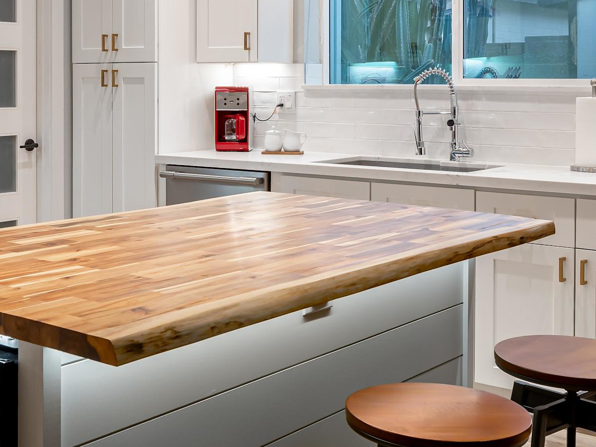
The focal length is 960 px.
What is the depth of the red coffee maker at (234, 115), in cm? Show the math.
Endpoints: (232, 86), (231, 150)
Actual size ≈ 35.9 cm
Size in pixels = sqrt((232 - 231)^2 + (150 - 86)^2) = 64 px
Distance = focal length * actual size / size in pixels = 960 * 35.9 / 64 = 538.5 cm
